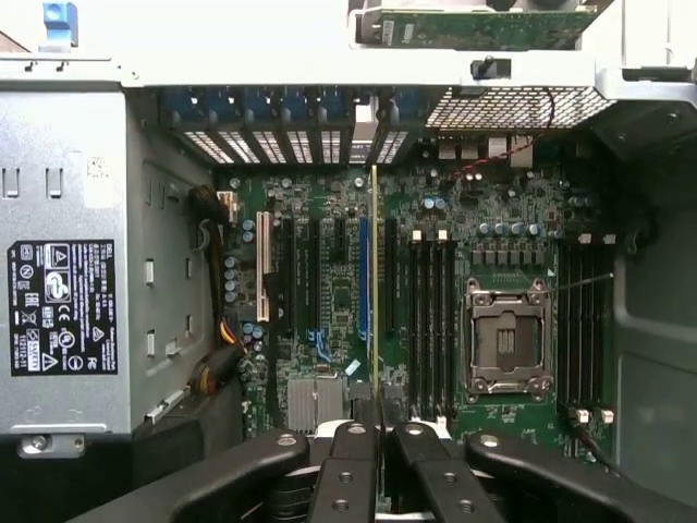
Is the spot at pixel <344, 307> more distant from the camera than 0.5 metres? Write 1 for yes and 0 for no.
0
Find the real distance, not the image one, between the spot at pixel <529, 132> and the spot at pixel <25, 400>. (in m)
Roughly 0.352 metres.
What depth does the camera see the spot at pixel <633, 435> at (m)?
Close to 0.335 metres.
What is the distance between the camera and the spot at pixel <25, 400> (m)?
That's 0.201 metres.
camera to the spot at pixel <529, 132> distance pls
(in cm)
Close to 31.9 centimetres.
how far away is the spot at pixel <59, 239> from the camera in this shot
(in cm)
Maybe 20.1 centimetres.
